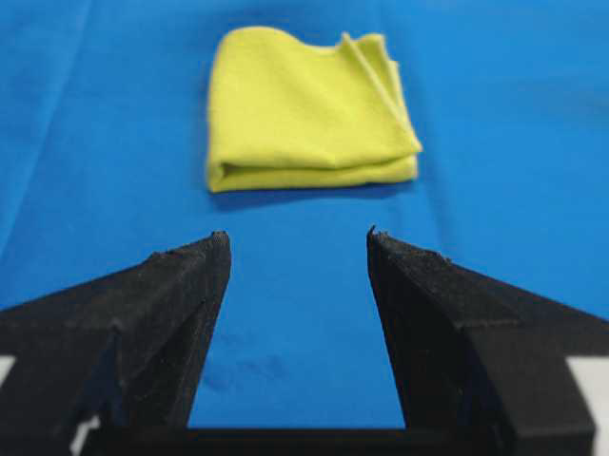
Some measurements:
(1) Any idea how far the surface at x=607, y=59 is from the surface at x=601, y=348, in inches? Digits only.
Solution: 19.1
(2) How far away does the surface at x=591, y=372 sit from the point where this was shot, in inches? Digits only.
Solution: 3.4
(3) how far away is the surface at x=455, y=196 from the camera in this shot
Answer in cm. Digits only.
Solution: 39.7
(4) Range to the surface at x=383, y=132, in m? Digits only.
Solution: 0.418
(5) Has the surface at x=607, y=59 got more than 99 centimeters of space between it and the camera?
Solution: no
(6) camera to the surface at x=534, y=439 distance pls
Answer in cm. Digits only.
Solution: 8.3
